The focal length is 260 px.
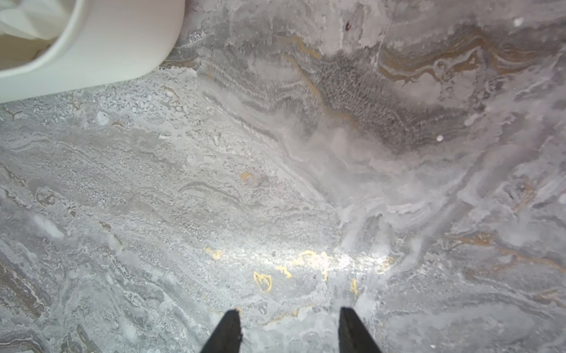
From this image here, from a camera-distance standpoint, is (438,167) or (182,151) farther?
(182,151)

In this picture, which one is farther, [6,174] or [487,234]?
[6,174]

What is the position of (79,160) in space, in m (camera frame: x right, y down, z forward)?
(-0.163, -0.012, 0.214)

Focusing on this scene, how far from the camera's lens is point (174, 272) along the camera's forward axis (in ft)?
0.698

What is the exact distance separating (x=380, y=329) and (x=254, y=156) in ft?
0.458

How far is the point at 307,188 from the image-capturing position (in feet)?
0.571

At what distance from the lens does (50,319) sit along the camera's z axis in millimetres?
258

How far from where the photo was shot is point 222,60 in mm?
171

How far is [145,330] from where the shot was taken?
0.232m

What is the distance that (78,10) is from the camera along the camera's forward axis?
10.0cm

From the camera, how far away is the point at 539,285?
15.2 centimetres

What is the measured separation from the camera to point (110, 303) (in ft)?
0.775

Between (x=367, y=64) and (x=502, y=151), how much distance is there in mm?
87

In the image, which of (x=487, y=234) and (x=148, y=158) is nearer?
(x=487, y=234)

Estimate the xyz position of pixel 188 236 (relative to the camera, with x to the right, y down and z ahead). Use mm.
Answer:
(-72, 42, 203)

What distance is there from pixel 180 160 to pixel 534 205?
0.723 feet

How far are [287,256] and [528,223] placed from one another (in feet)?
0.471

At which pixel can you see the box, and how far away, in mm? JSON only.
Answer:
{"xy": [120, 25], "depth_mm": 121}
